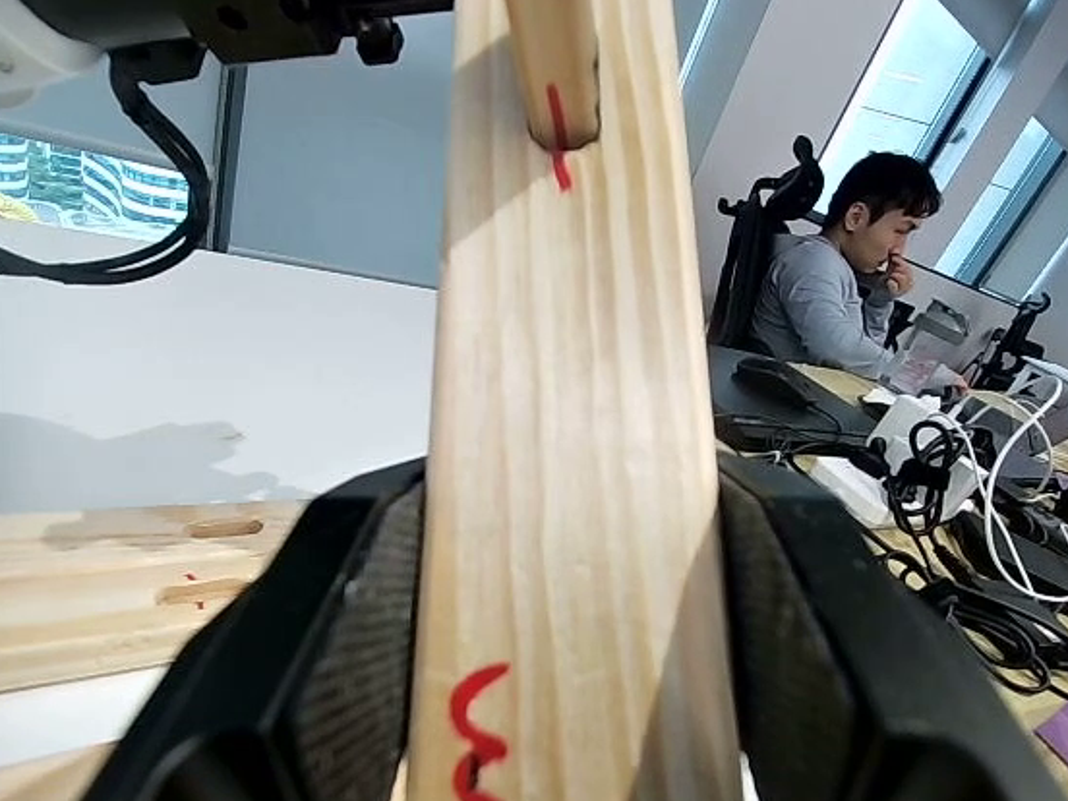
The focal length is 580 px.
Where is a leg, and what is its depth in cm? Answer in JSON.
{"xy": [563, 436], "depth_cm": 8.5}
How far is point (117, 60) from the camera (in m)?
0.167
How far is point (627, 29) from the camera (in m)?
0.111
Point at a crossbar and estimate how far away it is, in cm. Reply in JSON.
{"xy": [548, 18], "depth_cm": 8.3}
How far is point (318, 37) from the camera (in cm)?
14.7
